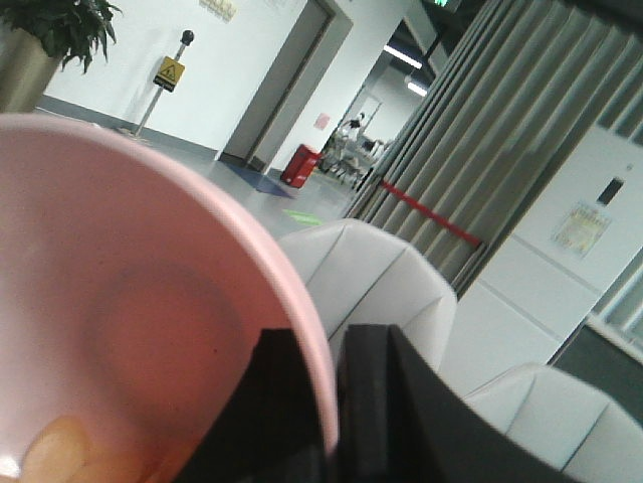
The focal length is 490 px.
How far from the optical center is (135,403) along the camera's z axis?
159 mm

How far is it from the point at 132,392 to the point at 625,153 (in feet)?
9.960

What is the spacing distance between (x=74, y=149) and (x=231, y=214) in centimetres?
4.2

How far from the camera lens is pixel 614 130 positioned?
330.1 cm

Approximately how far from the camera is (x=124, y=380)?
159 mm

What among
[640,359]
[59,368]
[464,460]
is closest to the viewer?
[464,460]

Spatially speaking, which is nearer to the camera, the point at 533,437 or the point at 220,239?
the point at 220,239

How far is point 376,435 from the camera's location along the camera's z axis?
86 mm

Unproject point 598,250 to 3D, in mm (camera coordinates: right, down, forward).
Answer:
(1486, 106, 2653)

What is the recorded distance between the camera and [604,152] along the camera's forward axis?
2687 millimetres

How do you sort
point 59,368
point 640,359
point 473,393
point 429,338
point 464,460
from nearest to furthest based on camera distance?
point 464,460, point 59,368, point 473,393, point 429,338, point 640,359

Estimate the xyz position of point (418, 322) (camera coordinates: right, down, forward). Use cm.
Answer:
(22.0, 20.4, 109.4)

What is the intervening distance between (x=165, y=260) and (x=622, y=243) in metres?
2.950

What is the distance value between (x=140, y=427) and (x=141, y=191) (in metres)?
0.080

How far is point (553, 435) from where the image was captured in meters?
0.992

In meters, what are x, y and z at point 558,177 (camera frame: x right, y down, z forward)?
(1.334, -0.292, 2.777)

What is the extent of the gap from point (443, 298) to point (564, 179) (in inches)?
78.60

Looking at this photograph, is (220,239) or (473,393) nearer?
(220,239)

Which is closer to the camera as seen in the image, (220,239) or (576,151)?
(220,239)

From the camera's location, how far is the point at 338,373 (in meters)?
0.103

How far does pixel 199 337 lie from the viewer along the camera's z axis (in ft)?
0.501

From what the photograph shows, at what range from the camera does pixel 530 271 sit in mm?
2808

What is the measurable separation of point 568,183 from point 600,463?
6.876 ft
